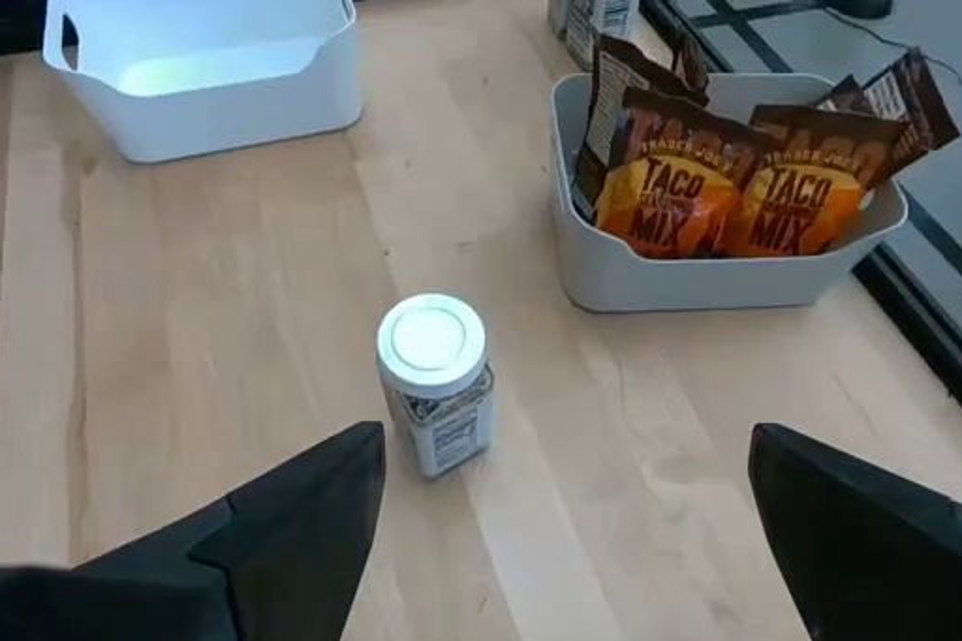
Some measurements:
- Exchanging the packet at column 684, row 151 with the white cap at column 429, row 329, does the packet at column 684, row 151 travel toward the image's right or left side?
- left
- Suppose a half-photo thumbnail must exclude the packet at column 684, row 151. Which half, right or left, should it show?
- left
